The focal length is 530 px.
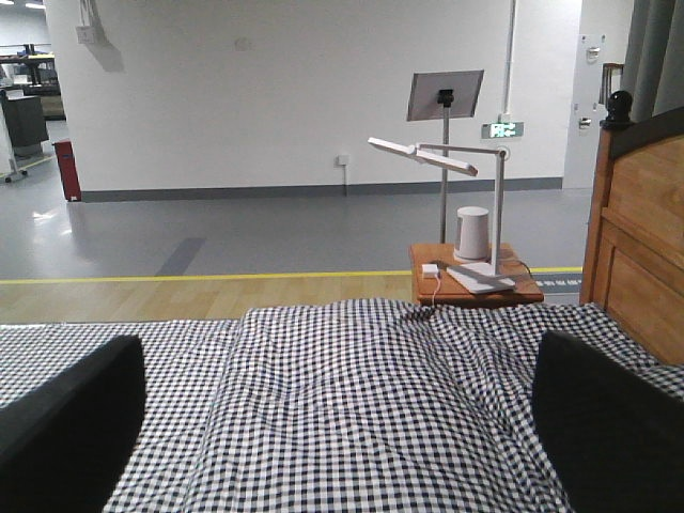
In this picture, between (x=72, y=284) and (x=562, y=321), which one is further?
(x=72, y=284)

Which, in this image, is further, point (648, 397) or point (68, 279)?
point (68, 279)

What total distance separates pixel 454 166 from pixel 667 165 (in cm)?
48.5

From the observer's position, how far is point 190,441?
1.10 meters

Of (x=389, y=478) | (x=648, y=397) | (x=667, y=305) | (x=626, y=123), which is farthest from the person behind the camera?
(x=626, y=123)

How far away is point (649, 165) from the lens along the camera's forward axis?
121.4 centimetres

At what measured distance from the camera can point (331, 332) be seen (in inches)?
52.42

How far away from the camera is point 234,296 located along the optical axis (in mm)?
2882

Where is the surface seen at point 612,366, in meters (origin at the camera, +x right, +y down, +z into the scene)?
(0.052, 0.024, 0.104)

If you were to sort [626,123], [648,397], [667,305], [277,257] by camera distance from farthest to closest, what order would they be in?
[277,257], [626,123], [667,305], [648,397]

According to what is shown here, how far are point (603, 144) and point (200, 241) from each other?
2.95m

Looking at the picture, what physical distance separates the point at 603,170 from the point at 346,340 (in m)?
0.80

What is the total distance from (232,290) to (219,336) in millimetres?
1495

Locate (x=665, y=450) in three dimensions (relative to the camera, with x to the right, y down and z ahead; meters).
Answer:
(0.049, 0.032, 0.082)

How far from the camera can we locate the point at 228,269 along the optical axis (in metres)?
3.26

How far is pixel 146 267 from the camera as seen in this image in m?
3.36

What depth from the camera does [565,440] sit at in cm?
10.9

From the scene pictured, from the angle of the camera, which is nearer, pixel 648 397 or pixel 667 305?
pixel 648 397

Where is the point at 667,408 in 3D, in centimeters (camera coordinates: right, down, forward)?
(5.4, 2.8, 9.0)

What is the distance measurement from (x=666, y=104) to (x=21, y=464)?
1.74 m

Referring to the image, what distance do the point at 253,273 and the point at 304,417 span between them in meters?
2.35

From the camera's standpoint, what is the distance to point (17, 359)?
1.44 meters

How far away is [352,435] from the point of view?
3.203 ft
